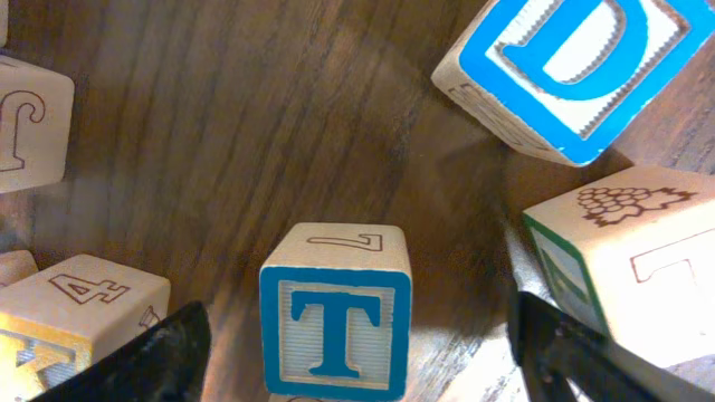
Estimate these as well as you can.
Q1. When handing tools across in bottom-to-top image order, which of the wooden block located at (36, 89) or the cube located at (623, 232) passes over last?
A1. The wooden block.

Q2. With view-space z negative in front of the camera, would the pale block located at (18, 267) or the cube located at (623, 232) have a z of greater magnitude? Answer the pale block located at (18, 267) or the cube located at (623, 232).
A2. The pale block.

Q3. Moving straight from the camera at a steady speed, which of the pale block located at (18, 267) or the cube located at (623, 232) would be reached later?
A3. The pale block.

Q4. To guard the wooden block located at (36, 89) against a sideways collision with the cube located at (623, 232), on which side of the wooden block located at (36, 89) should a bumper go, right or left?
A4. Right.

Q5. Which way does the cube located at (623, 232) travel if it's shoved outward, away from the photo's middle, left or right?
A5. Right.

